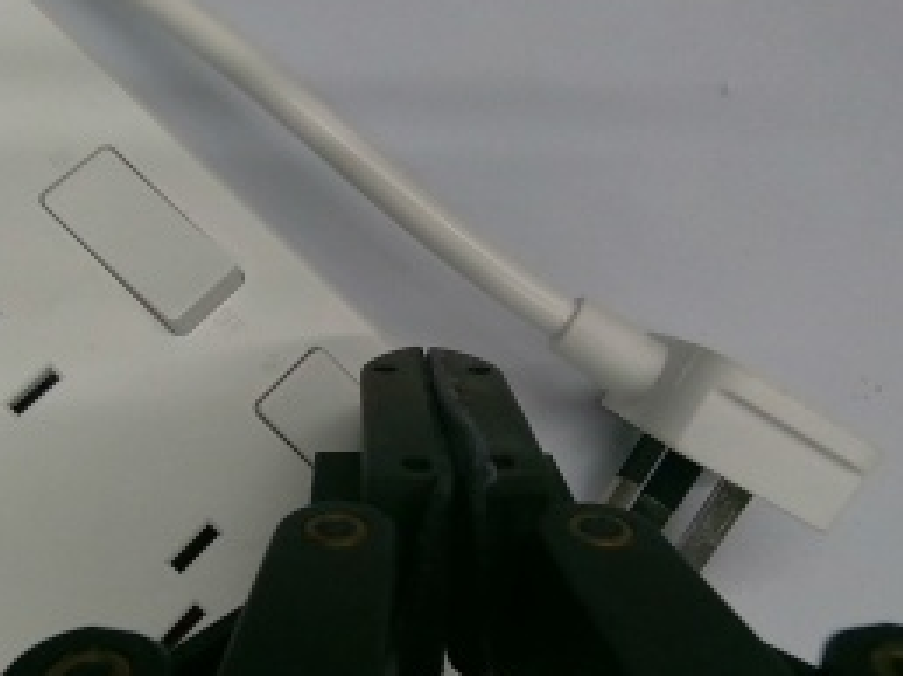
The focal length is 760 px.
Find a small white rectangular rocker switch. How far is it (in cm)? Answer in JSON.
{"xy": [306, 401], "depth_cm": 11.2}
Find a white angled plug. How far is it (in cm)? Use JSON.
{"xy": [736, 450], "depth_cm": 11.6}
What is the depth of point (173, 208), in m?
0.114
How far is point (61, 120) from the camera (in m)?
0.114
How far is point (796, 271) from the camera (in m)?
0.161
